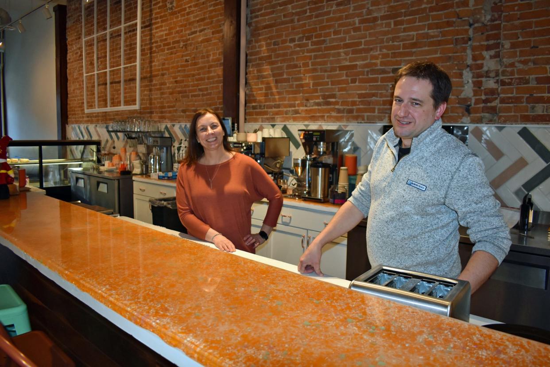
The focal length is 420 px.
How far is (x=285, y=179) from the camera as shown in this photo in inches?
198

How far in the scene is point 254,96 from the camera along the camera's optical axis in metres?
5.29

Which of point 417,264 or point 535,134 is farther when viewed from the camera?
point 535,134

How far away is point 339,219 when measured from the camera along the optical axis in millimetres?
1956

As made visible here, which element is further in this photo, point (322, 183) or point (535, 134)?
point (322, 183)

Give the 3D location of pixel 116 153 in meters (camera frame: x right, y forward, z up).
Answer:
(-2.95, 7.81, 0.57)

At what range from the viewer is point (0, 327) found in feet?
3.88

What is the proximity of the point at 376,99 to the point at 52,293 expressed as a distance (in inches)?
129

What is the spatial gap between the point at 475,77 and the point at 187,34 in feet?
13.8

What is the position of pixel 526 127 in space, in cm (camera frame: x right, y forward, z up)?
(198, 329, 44)

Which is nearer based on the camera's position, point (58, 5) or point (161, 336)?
point (161, 336)

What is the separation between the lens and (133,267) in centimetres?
136

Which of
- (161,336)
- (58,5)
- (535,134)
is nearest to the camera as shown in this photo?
(161,336)

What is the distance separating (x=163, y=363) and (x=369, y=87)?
11.5ft

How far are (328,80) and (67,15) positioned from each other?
282 inches

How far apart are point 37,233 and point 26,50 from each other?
10.7 metres

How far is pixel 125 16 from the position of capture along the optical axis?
288 inches

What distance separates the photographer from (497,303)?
2.70 m

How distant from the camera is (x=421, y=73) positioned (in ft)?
5.28

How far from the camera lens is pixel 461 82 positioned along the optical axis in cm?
360

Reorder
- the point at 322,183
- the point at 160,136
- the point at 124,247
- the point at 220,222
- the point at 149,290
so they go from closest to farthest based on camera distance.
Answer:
1. the point at 149,290
2. the point at 124,247
3. the point at 220,222
4. the point at 322,183
5. the point at 160,136

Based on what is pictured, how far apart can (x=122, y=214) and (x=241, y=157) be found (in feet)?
13.2

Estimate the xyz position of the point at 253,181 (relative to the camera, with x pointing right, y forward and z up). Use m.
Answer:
(-0.14, 2.80, 0.01)
